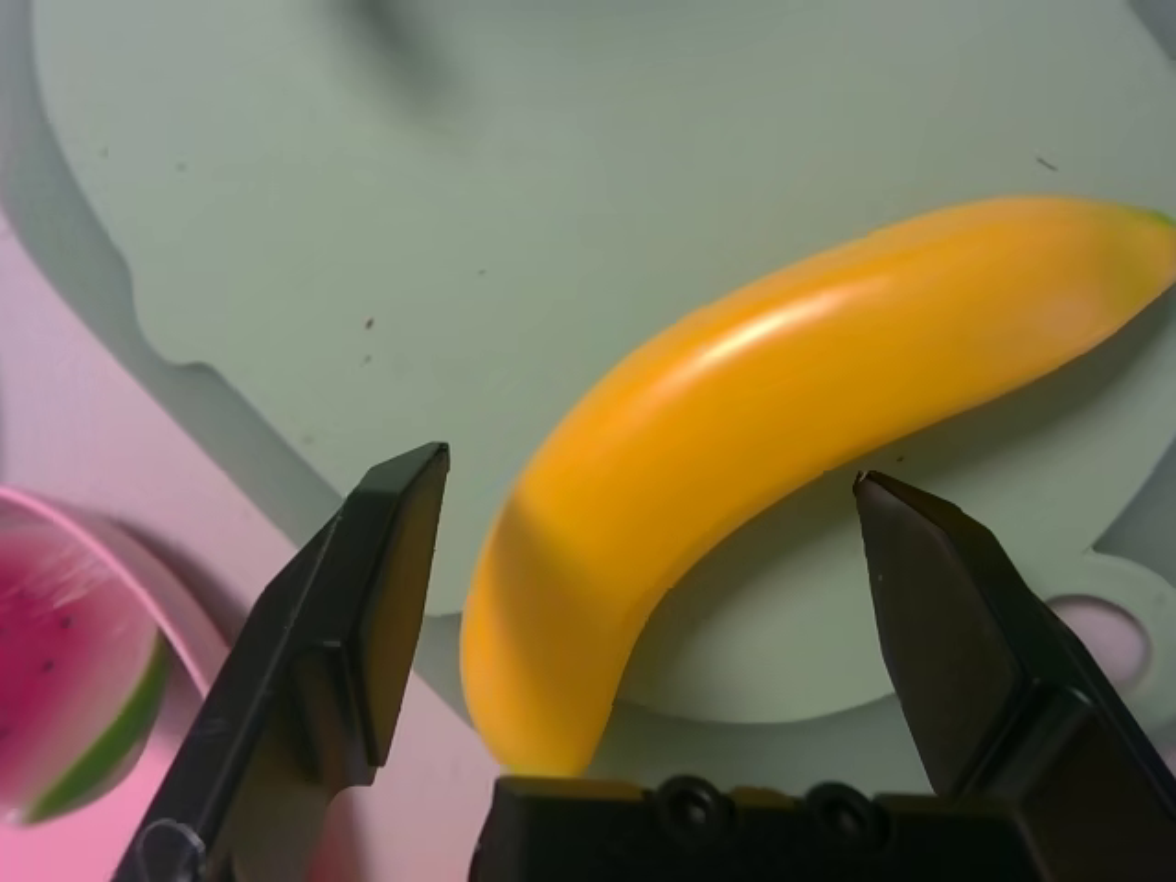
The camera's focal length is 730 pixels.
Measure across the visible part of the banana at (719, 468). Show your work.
Physical size ≈ 14.3 cm
Endpoints: (463, 680), (1048, 199)
Size in the image = √((1048 − 463)² + (680 − 199)²) = 757 px
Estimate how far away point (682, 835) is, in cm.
5.7
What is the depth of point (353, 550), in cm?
9.0
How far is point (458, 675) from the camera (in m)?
0.195
